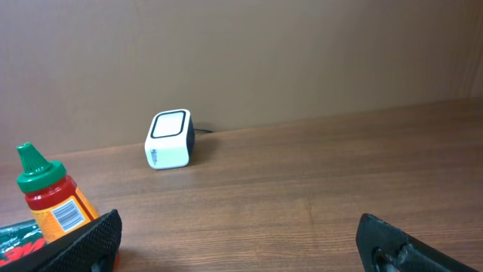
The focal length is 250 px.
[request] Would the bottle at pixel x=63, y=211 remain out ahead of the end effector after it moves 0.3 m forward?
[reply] No
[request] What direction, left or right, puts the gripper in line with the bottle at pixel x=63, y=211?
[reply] left
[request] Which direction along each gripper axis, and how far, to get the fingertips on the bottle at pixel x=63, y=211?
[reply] 0.183 m left; 0.104 m down; 0.122 m forward
